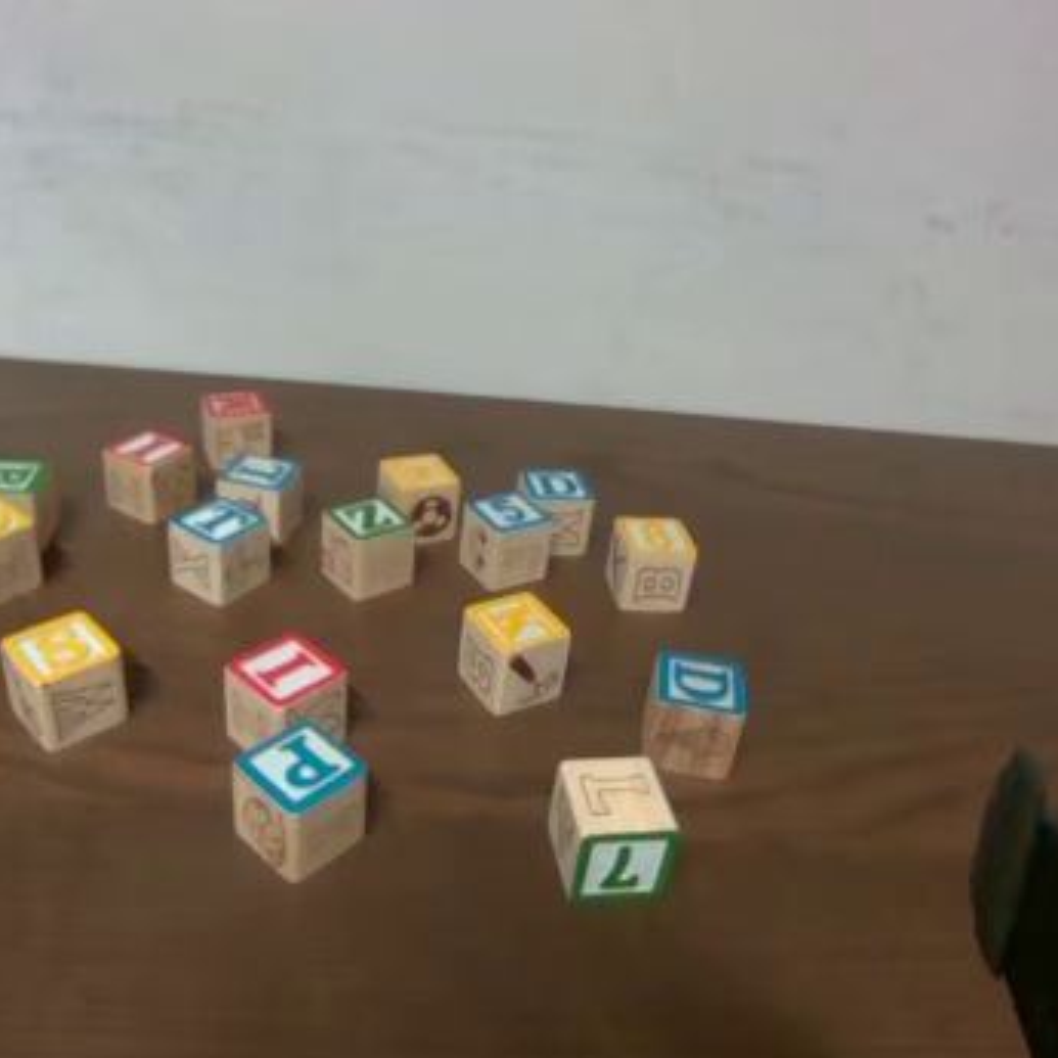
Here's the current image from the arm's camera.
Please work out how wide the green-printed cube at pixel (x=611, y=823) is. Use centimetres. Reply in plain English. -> The true width of the green-printed cube at pixel (x=611, y=823) is 4.0 centimetres.
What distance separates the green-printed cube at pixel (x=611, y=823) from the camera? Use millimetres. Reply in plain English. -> From where the picture was taken, the green-printed cube at pixel (x=611, y=823) is about 288 millimetres away.
